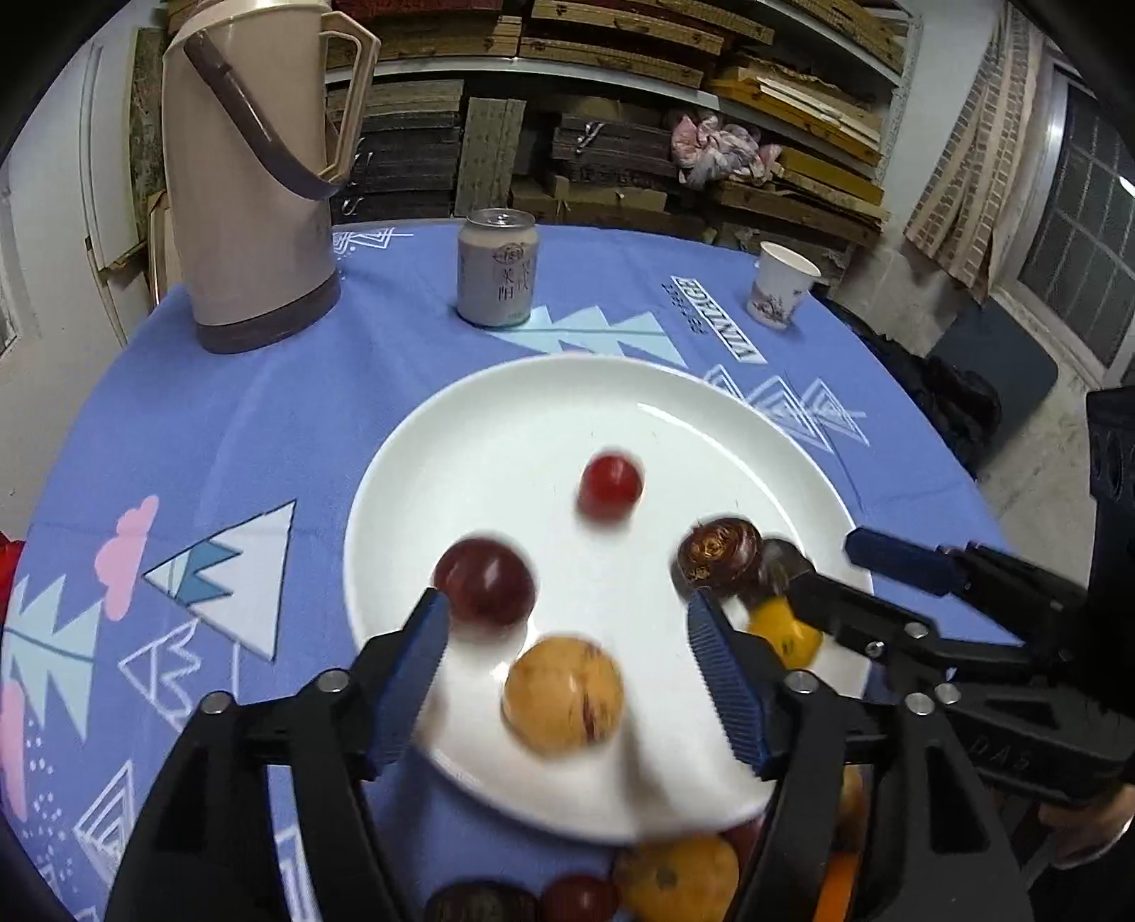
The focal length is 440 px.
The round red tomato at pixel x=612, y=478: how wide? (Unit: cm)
2.9 centimetres
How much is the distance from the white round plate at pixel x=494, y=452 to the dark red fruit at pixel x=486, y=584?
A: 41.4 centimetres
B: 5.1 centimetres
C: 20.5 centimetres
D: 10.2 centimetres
D
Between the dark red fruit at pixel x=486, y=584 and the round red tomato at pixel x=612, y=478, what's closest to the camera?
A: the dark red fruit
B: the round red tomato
A
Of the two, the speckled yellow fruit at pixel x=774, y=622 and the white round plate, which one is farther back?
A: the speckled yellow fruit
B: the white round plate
B
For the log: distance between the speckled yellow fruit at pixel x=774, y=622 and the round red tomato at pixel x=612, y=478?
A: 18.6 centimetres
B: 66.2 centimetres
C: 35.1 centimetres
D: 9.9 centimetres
D
